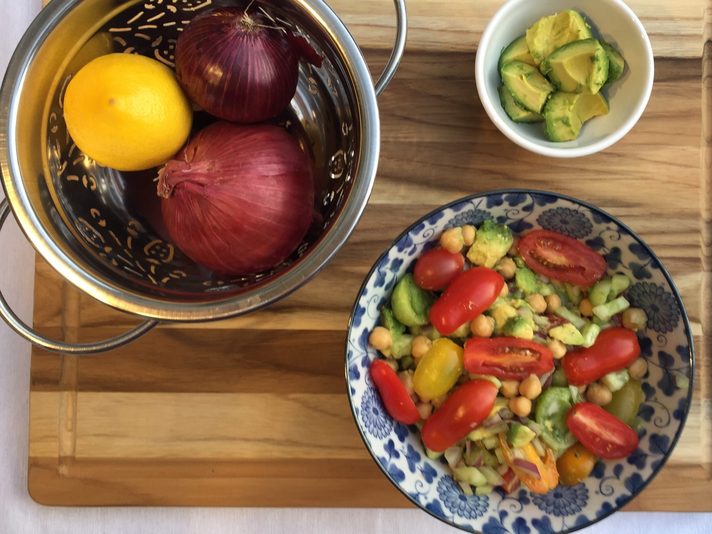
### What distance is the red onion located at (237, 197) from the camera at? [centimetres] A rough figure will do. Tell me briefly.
Approximately 46 centimeters.

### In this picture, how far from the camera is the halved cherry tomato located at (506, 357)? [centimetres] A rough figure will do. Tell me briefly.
Its depth is about 52 centimeters.

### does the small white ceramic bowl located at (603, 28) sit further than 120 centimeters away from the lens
no

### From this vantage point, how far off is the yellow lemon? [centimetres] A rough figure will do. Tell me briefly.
Somewhere near 45 centimeters.

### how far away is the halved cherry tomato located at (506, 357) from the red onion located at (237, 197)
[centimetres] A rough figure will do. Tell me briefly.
I'd say 18 centimeters.

